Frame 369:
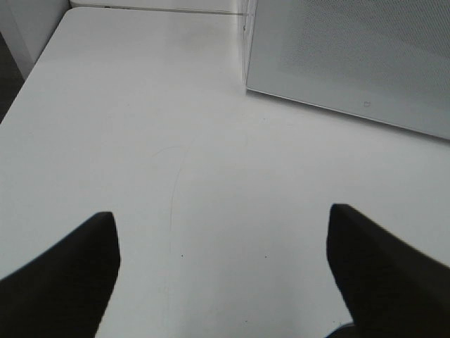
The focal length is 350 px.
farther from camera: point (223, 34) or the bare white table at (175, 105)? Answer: point (223, 34)
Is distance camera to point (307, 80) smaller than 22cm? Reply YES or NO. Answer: NO
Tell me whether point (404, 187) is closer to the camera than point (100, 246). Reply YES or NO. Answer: NO
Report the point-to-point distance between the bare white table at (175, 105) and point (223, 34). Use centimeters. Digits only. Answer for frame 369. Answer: 21.7
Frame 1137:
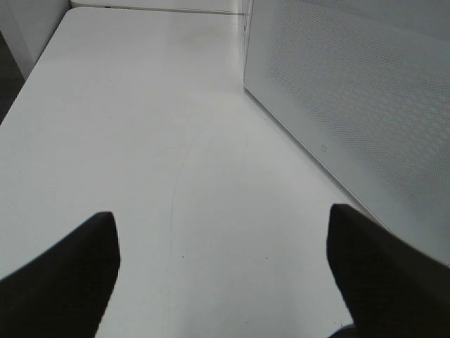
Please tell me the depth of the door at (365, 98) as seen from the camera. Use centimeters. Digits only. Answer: 35.4
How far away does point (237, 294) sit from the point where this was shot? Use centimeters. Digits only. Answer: 34.1
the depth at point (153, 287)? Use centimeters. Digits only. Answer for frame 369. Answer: 34.3
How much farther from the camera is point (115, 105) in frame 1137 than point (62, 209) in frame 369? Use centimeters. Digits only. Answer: 12.4
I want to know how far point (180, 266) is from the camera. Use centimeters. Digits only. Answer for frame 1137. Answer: 35.8
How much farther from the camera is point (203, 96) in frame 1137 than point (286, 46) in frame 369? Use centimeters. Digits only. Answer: 9.5
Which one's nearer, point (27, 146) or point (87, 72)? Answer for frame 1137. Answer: point (27, 146)
